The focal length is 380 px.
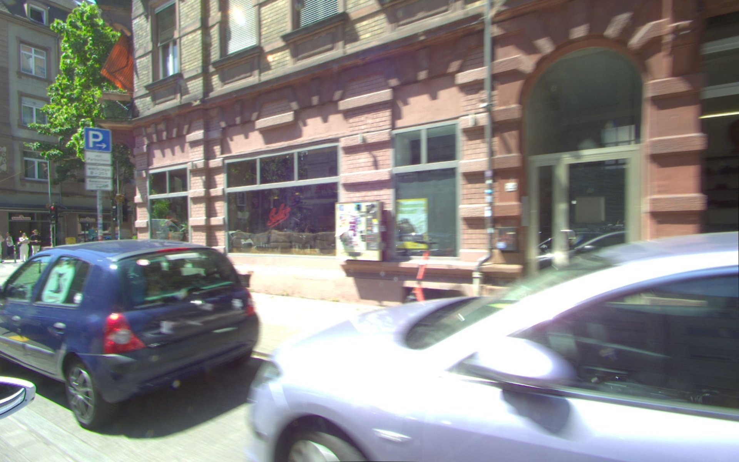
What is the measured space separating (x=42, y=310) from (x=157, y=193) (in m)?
9.09

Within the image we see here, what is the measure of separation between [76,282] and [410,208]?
479cm

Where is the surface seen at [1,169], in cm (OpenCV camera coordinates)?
(-2451, -441, 2515)

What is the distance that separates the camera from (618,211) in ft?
16.1

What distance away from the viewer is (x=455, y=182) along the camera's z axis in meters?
6.22

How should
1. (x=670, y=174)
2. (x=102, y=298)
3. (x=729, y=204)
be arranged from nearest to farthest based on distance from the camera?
1. (x=102, y=298)
2. (x=670, y=174)
3. (x=729, y=204)

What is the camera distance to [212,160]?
9.54m

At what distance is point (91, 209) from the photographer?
28544 millimetres

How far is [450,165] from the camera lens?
6228 mm

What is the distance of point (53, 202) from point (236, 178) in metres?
21.3

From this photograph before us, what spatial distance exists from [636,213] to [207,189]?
906 cm

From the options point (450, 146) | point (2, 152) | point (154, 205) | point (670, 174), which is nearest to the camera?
point (670, 174)

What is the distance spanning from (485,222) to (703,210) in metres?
6.63

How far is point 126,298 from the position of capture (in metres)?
3.31

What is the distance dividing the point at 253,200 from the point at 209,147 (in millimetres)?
7398

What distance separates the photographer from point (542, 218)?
5784 mm

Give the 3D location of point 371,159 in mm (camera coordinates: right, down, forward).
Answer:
(24, -1417, 7070)

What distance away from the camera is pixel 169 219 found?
11151mm

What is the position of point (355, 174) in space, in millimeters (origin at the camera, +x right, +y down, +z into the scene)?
(-280, -1180, 7247)

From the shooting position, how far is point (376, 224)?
277 inches

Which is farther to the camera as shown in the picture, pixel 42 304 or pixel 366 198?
pixel 366 198

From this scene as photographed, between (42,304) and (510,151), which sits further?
(510,151)

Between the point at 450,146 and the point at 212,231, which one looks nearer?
the point at 450,146
